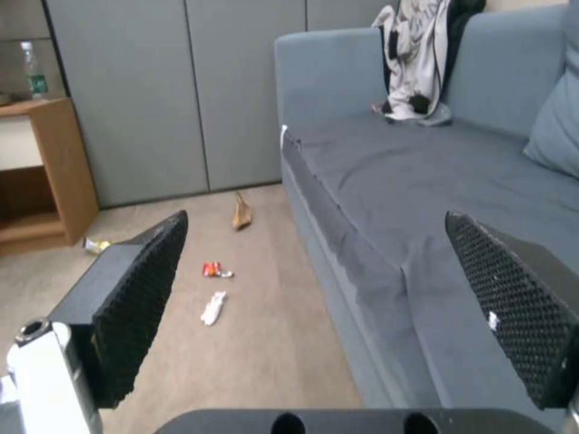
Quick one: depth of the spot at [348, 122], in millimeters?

1195 mm.

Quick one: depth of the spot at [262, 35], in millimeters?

1401 mm.

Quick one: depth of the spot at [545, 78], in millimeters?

796 mm.

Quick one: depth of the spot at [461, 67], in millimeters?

1071 mm.

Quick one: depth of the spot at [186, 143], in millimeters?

1499 mm.

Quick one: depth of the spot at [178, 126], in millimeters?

1465 mm.

